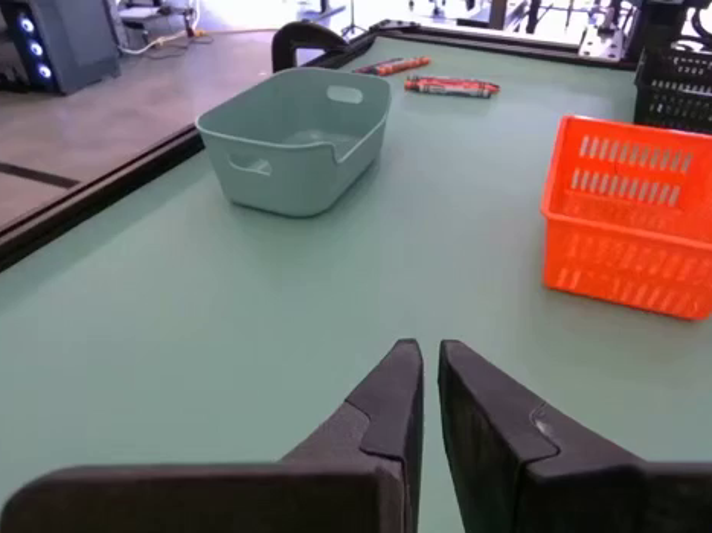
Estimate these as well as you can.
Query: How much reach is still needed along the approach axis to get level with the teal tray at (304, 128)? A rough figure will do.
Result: I'd say 38 centimeters.
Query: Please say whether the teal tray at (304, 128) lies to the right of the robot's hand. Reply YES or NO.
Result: NO
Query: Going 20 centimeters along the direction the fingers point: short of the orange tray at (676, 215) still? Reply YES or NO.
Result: YES
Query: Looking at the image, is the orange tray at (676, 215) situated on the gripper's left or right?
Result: I'd say right.
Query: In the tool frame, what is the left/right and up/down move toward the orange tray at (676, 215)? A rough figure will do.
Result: Go 21 centimeters to the right and 3 centimeters down.
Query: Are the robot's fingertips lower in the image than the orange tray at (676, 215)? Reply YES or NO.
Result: YES.
